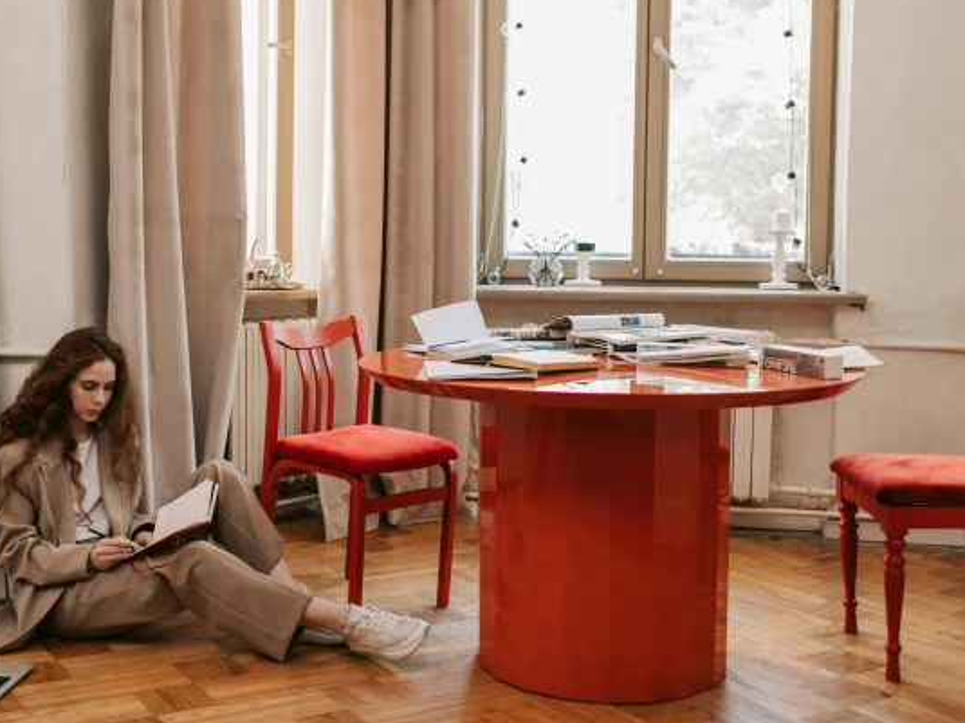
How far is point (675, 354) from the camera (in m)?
2.496
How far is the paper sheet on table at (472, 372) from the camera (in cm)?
237.5
